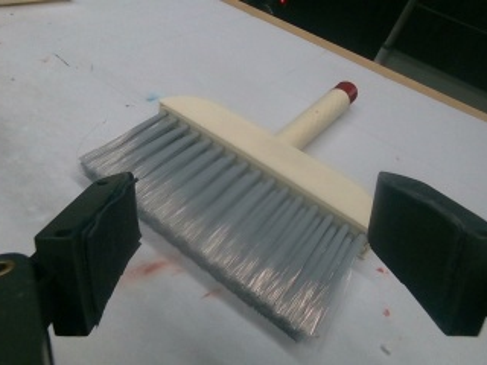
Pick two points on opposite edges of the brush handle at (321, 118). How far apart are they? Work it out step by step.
Actual size ≈ 2.0 cm
Opposite edges: (311, 106), (328, 126)
Size in the image = √((328 − 311)² + (126 − 106)²) = 26 px
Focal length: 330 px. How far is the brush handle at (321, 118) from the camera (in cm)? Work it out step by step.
Depth = focal length × actual size / size in the image = 330 × 2.0 / 26 = 25.4 cm
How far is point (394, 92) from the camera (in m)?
0.379
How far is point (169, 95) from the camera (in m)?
0.270
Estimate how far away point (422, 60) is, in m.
1.450
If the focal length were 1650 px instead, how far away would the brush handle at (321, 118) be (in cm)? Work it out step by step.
Depth = focal length × actual size / size in the image = 1650 × 2.0 / 26 = 126.9 cm
